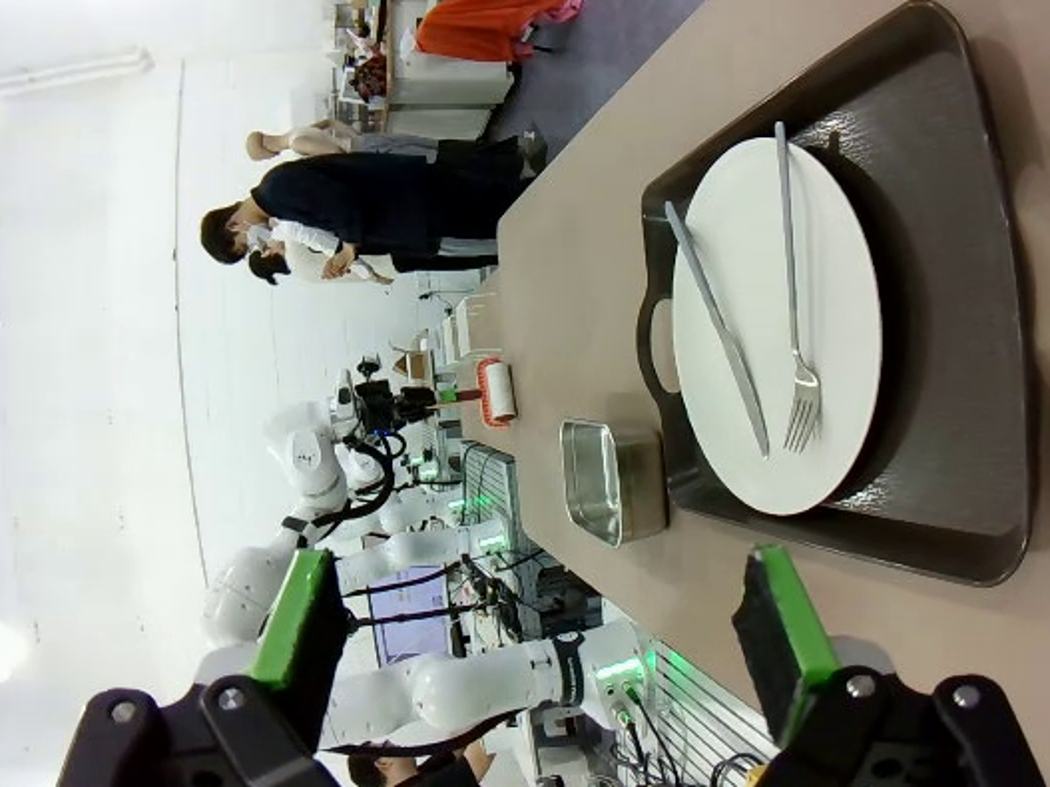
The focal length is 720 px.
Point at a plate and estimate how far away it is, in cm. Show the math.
Position in the image: (734, 216)
Opposite edges: (778, 168), (778, 513)
Size in pixels = 513 - 168 = 345 px
Real size ~ 23.7 cm
Depth = focal length * real size / size in pixels = 720 * 23.7 / 345 = 49.5 cm
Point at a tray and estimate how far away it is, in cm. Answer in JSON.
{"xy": [887, 110], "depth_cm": 36.8}
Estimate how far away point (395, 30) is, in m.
3.669
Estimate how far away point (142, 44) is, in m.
3.528
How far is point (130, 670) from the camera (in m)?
3.566
